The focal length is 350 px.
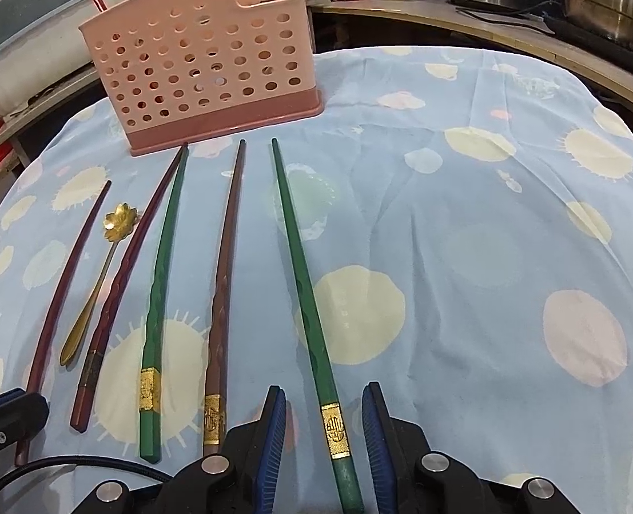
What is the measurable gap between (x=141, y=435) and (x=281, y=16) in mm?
280

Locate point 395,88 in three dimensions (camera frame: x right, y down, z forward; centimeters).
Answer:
(7.3, -16.3, 30.6)

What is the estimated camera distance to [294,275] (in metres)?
0.166

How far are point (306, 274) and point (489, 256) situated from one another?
88 millimetres

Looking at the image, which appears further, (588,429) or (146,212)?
(146,212)

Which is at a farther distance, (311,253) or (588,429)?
(311,253)

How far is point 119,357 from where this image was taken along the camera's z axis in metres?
0.148

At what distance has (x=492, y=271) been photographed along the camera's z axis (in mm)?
151

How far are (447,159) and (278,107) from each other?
0.147 meters

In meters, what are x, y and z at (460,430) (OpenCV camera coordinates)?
(0.051, 0.060, 0.106)

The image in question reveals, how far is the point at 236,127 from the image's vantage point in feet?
0.941

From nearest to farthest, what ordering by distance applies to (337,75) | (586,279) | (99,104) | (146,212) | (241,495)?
1. (241,495)
2. (586,279)
3. (146,212)
4. (337,75)
5. (99,104)

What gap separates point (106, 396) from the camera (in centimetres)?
13.3

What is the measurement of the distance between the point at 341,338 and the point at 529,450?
0.087 m

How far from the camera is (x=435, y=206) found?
18.6 cm

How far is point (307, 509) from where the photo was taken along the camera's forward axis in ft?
0.314

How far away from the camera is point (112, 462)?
11.0cm

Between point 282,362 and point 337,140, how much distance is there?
0.171 meters

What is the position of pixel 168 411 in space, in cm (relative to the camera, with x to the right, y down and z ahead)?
(-6.1, 6.1, 12.6)

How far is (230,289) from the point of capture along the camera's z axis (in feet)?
0.544

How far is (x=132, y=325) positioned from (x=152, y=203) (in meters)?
0.101

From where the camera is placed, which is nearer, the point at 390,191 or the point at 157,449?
the point at 157,449

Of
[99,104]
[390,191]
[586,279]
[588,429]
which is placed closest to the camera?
[588,429]
